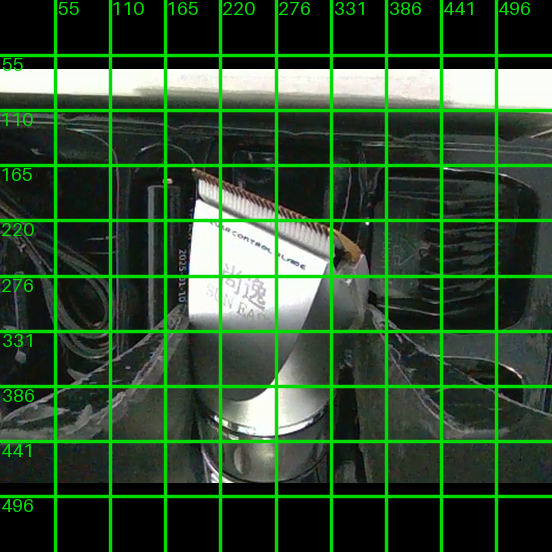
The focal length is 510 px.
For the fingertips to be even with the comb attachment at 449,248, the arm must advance 0.02 meters.
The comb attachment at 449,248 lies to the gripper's right.
